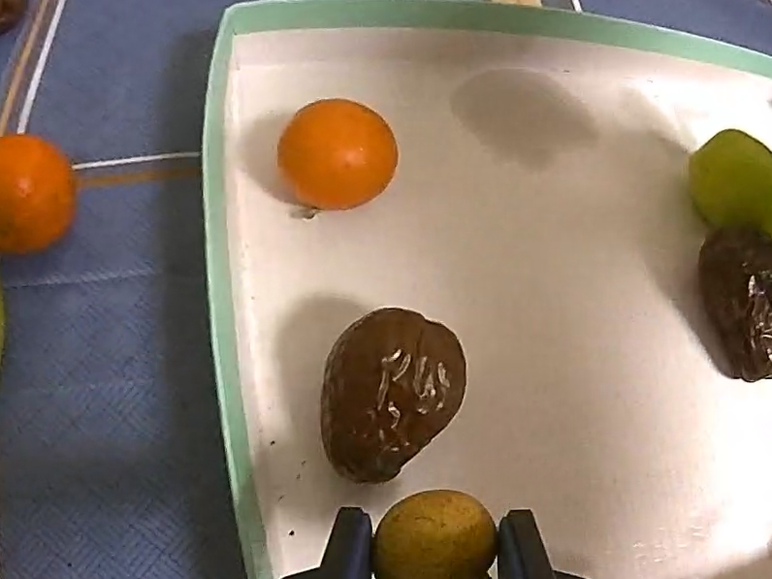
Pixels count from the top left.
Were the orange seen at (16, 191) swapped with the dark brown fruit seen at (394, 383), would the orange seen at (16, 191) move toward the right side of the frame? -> yes
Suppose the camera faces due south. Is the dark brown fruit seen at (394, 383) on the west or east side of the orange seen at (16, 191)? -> west
